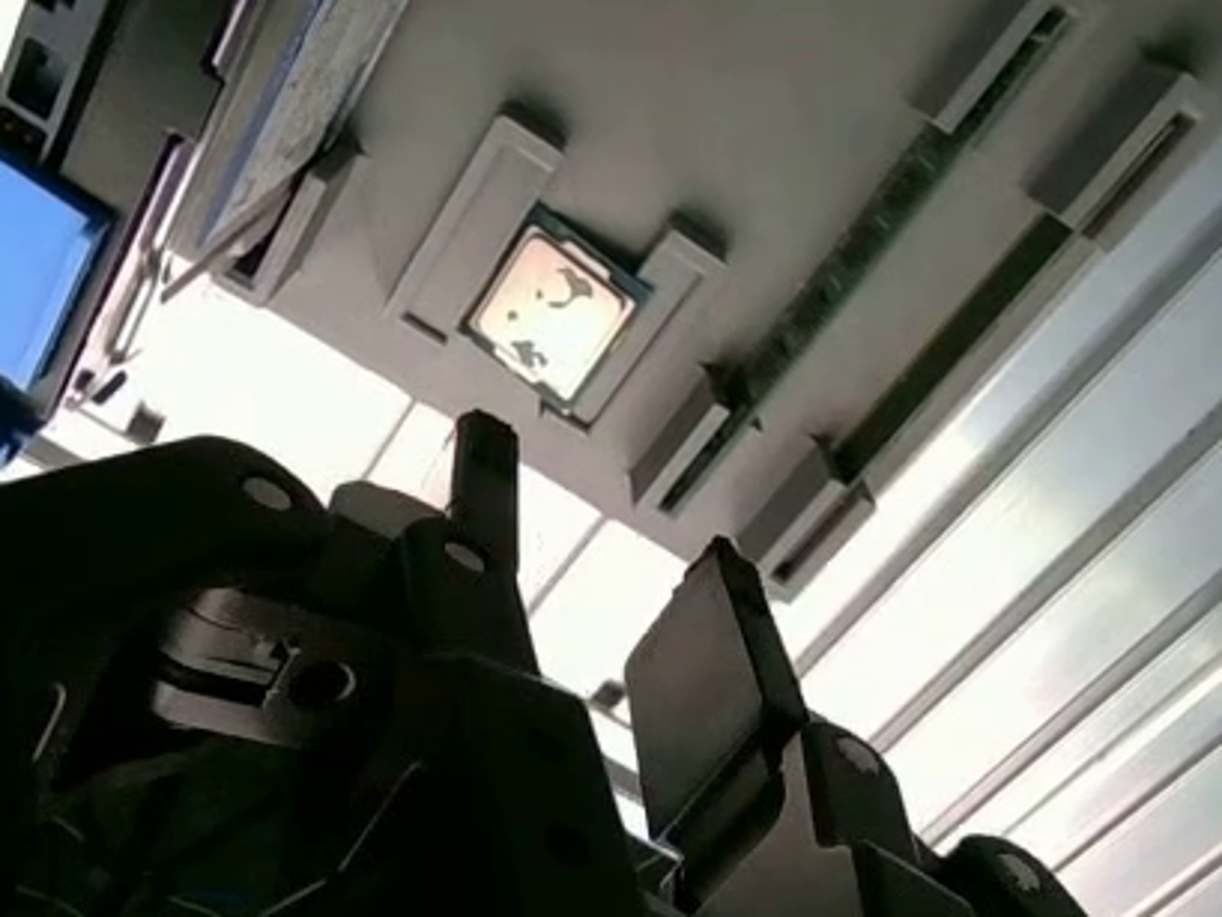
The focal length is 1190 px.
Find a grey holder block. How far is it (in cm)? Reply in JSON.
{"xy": [509, 171], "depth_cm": 27.6}
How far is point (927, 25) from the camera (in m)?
0.26
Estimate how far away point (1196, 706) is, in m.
0.36
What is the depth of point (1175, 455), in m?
0.32
